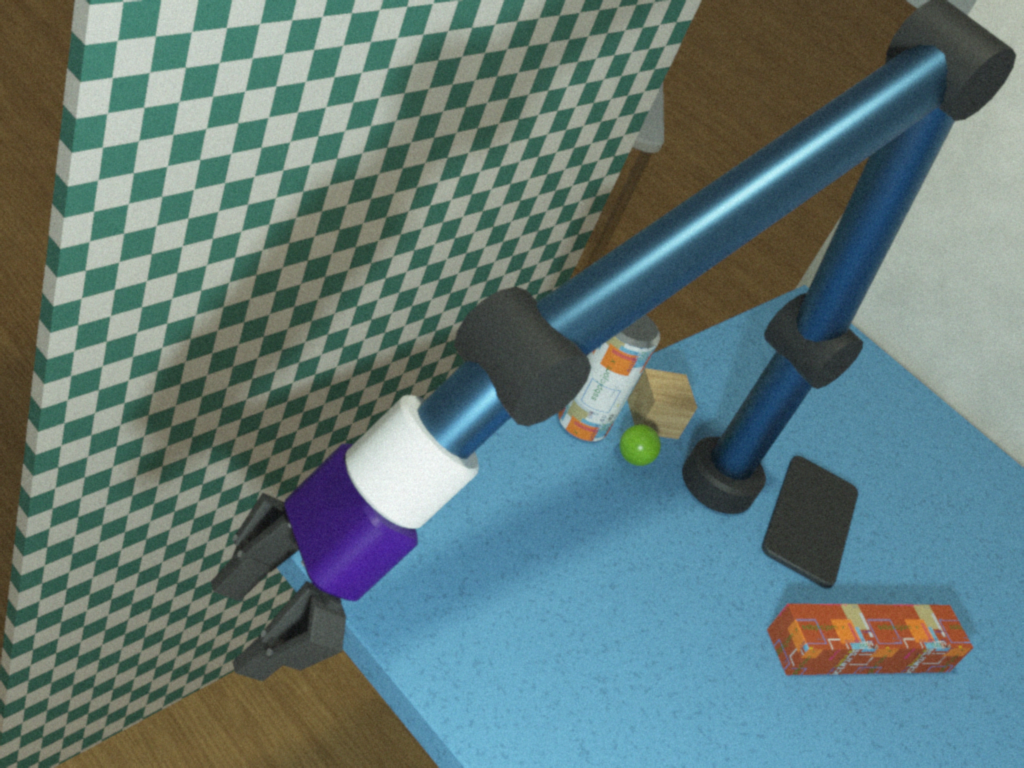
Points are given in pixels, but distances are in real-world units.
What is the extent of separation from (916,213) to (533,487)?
609 millimetres

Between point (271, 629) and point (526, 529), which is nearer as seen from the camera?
point (271, 629)

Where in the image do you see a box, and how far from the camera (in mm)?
[868,639], 1071 mm

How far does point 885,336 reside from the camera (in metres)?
1.498

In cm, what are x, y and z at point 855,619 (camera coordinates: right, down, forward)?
(30.1, 20.6, 108.3)

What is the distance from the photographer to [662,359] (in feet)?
4.370

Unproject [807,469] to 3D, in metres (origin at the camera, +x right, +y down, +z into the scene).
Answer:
(0.302, 0.087, 1.266)

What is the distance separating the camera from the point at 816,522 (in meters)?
1.211

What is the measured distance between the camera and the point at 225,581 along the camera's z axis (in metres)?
0.829

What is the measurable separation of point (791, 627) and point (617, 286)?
1.466 feet

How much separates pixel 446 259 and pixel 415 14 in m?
0.410

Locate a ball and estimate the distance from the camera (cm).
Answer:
(640,445), 116.8 cm

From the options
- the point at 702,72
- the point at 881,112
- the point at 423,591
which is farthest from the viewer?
the point at 702,72

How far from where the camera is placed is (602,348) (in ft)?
3.700

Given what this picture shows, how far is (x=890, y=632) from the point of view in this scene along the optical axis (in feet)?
3.564

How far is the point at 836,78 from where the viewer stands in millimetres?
4551

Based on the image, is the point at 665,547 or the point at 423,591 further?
the point at 665,547

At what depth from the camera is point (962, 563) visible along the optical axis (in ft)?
4.114

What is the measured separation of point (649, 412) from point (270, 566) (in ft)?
1.599
